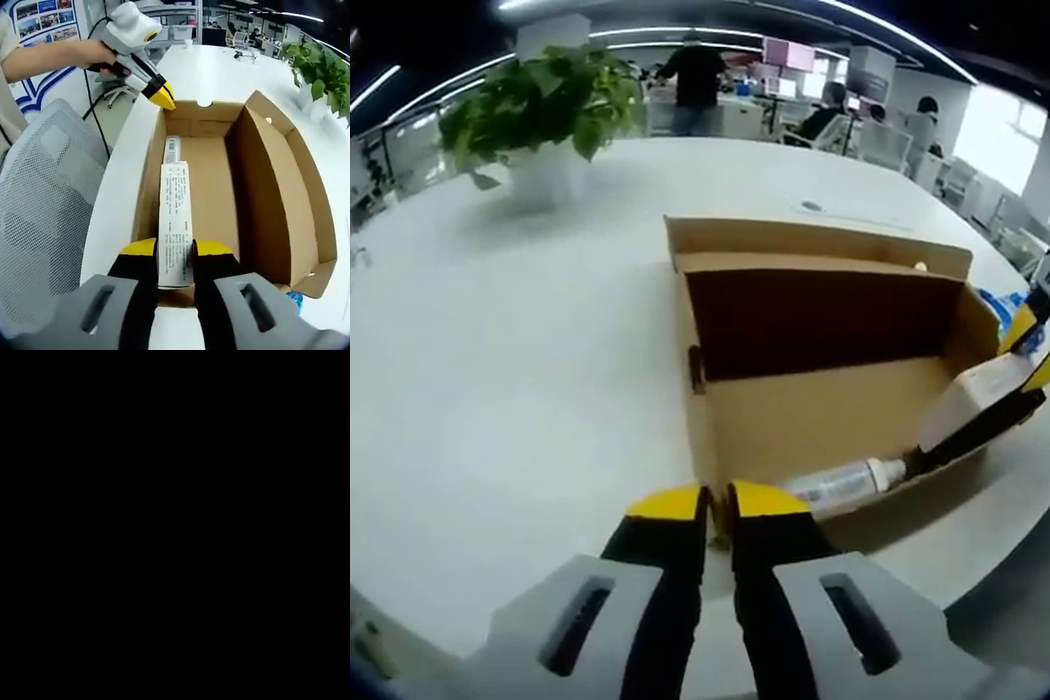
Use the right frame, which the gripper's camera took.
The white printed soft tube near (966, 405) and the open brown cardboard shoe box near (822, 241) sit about 28.1 cm from each other.
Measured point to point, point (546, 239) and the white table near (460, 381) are 24.4 cm apart.
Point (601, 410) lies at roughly 22.4 cm from the camera.
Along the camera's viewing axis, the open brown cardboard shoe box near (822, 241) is 35.0 cm out.
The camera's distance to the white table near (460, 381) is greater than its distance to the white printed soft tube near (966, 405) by 10.3 cm.
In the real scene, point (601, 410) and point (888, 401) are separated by 24.1 cm, point to point.
